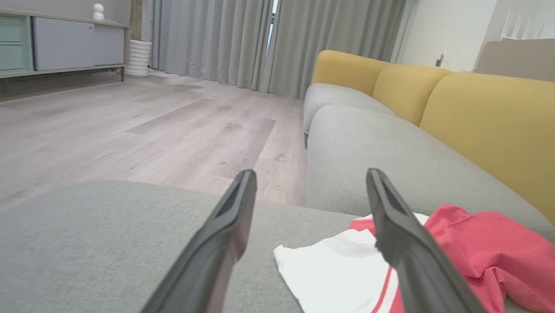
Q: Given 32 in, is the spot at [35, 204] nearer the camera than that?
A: yes
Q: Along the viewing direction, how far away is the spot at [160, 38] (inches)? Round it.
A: Roughly 141 in.
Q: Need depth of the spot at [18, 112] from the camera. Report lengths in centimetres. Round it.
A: It's roughly 159 cm from the lens.
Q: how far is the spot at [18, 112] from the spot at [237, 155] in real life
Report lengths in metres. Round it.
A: About 1.19 m, straight-line.
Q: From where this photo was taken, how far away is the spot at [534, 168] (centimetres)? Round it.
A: Around 72 cm.
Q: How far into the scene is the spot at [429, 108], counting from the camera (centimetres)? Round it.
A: About 148 cm.
